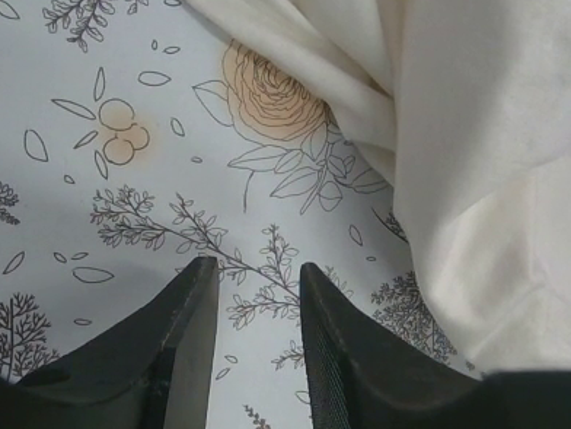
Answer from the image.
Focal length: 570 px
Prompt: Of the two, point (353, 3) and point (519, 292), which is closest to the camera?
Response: Pretty sure it's point (353, 3).

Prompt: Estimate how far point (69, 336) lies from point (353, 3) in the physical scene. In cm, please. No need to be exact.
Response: Just about 12 cm.

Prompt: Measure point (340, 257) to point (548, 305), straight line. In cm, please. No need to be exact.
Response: Just about 7 cm.

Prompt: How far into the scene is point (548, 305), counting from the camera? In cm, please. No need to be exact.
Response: Point (548, 305) sits about 19 cm away.

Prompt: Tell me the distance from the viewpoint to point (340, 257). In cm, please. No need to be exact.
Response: Maybe 20 cm.

